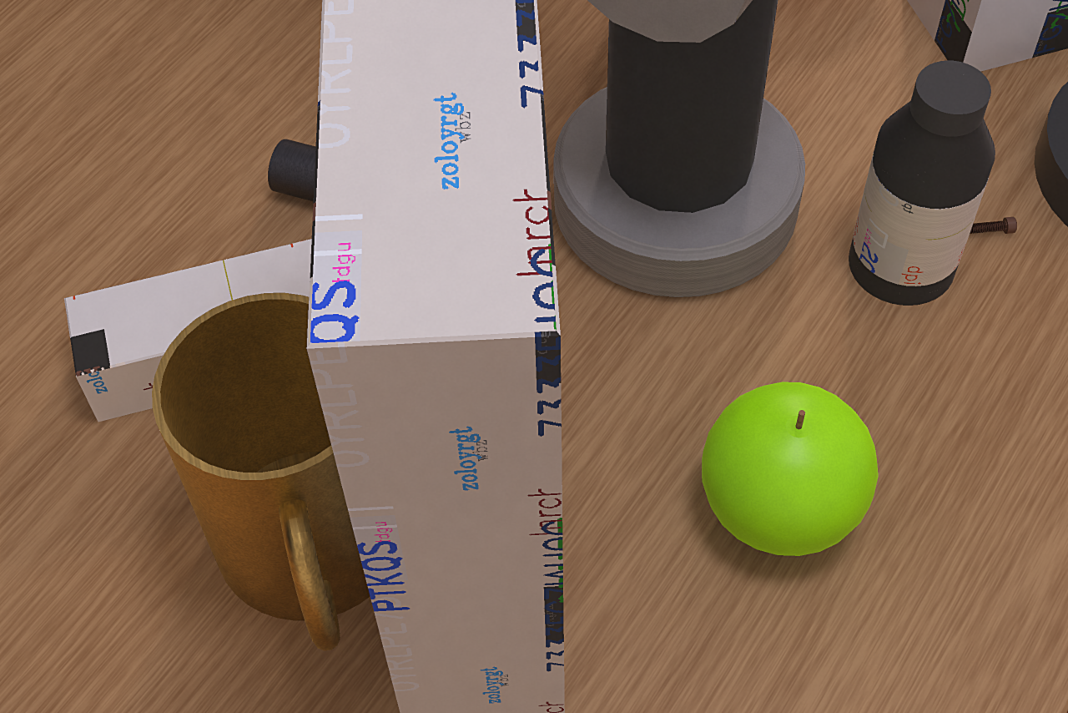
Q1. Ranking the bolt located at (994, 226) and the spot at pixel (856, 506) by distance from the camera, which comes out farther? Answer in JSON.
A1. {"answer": "bolt located at (994, 226)"}

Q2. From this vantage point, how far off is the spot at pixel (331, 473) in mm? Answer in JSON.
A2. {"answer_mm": 531}

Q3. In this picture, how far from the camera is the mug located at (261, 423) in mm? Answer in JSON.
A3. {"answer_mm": 623}

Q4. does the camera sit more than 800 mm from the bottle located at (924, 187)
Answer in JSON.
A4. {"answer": false}

